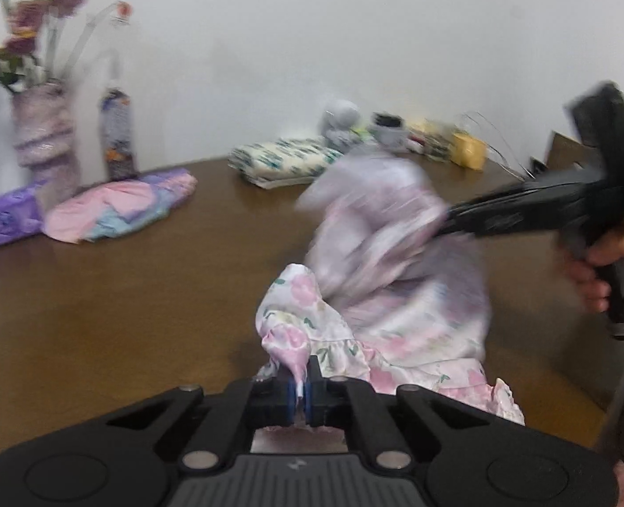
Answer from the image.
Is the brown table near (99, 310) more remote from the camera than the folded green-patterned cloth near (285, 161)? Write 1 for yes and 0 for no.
0
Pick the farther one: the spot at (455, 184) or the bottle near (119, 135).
The farther one is the spot at (455, 184).
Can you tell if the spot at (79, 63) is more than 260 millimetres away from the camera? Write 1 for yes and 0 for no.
1
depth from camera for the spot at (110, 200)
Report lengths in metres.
Maybe 0.400 metres.
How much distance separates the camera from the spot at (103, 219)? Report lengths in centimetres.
The camera is 37.7 centimetres from the spot at (103, 219).
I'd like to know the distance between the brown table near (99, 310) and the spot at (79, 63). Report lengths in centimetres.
roughly 57.6 centimetres
